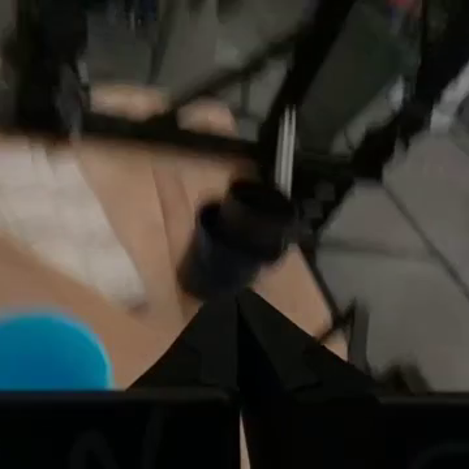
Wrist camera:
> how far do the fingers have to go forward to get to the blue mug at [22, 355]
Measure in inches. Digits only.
4.4
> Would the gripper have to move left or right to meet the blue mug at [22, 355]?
left
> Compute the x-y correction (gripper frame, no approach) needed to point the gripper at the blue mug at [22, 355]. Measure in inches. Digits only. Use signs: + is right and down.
-4.6, 3.7
